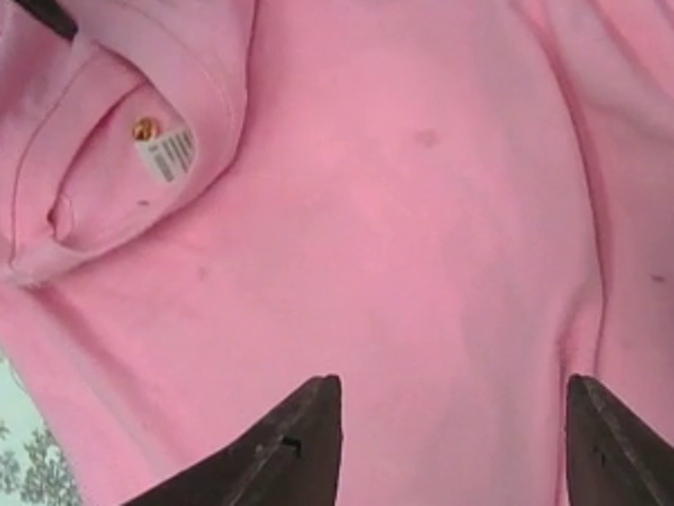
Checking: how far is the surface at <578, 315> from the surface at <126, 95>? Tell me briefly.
Just about 19.7cm.

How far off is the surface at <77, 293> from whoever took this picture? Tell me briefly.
36.9cm, roughly.

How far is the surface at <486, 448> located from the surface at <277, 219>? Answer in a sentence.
It comes to 11.3cm.

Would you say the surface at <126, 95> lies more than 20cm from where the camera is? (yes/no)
Yes

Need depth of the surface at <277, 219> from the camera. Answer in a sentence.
The surface at <277, 219> sits about 32.7cm away.

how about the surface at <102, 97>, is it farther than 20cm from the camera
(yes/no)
Yes

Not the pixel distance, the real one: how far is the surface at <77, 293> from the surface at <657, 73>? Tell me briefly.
approx 23.9cm

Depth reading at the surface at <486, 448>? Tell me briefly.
27.6cm or so.

